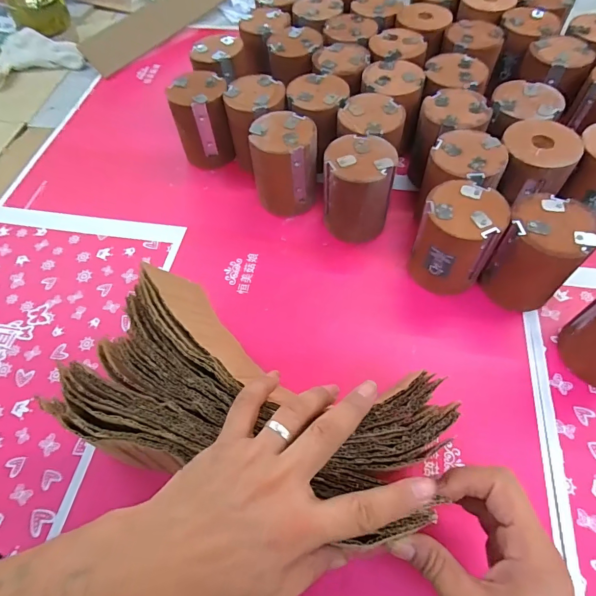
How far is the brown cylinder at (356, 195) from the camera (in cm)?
47.1
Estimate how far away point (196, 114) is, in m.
0.51
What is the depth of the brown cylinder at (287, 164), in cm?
49.7
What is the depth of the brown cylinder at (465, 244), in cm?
42.5
